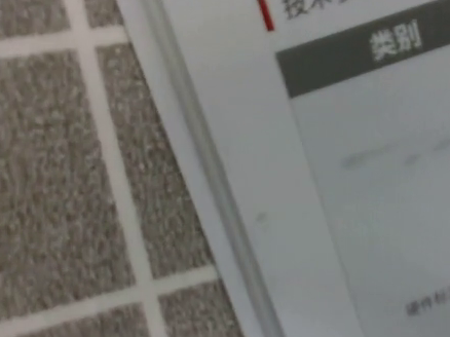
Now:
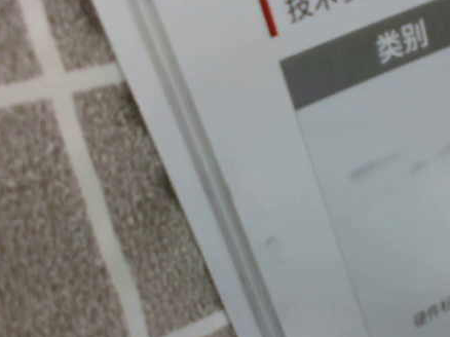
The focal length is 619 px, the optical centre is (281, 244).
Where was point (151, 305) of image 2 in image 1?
[154, 246]
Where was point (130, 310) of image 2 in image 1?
[135, 246]
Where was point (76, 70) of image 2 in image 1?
[99, 27]
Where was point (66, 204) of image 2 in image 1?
[84, 144]
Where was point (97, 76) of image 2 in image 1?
[119, 34]
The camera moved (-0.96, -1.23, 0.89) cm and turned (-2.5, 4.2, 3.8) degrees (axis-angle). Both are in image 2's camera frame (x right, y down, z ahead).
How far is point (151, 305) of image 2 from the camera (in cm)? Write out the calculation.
In image 1: (154, 246)
Lens distortion: small
Corrected for the turn = (154, 246) rotated by (2.5, -4.2, -3.8) degrees = (105, 229)
Parallax in y = 229 − 305 = -76 px
Pixels from centre = 229 − 244 = -15 px
Depth = (focal length × move down − pixels from centre × move ahead) / parallax = (619 × (-1.23) − (-15) × 0.89) / (-76) = (-761.37 − (-13.35)) / (-76) = -748.02 / (-76) = 9.8 cm
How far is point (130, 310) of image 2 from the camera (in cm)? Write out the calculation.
In image 1: (135, 246)
Lens distortion: small
Corrected for the turn = (135, 246) rotated by (2.5, -4.2, -3.8) degrees = (86, 230)
Parallax in y = 230 − 310 = -80 px
Pixels from centre = 230 − 244 = -14 px
Depth = (focal length × move down − pixels from centre × move ahead) / parallax = (619 × (-1.23) − (-14) × 0.89) / (-80) = (-761.37 − (-12.46)) / (-80) = -748.91 / (-80) = 9.4 cm
